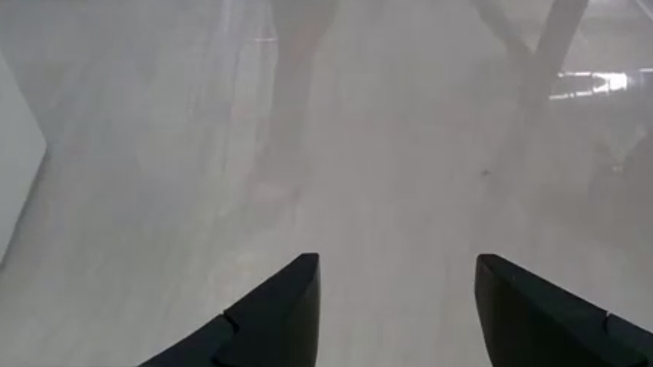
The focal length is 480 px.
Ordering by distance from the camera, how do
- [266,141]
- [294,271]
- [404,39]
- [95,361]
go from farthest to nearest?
1. [404,39]
2. [266,141]
3. [95,361]
4. [294,271]

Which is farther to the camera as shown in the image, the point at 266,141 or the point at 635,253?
the point at 266,141

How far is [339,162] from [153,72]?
17.1 cm

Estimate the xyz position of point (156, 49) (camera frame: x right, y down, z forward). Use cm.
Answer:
(-13.7, -10.8, 40.0)

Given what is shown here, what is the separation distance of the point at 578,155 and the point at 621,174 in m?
0.030

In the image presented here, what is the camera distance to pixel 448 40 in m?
0.404

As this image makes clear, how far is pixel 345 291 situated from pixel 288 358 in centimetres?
18.8

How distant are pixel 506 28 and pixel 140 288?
357mm

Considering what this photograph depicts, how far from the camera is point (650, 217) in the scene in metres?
0.285

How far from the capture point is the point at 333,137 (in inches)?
13.06

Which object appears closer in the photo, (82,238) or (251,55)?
(82,238)

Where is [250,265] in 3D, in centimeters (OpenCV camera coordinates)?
(-4.2, 4.6, 27.0)

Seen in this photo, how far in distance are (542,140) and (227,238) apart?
221mm

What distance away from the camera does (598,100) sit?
0.353 metres

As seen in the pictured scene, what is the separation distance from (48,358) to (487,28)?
0.396 meters

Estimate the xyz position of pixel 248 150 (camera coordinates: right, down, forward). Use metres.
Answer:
(-0.051, -0.022, 0.324)

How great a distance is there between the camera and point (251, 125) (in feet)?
1.116

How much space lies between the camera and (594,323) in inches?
2.70

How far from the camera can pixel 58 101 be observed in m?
0.360

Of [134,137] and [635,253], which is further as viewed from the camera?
[134,137]

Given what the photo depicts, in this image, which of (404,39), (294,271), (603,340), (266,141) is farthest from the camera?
(404,39)

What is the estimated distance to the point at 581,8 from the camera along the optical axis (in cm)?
43.8

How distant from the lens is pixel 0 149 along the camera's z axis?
0.269 metres
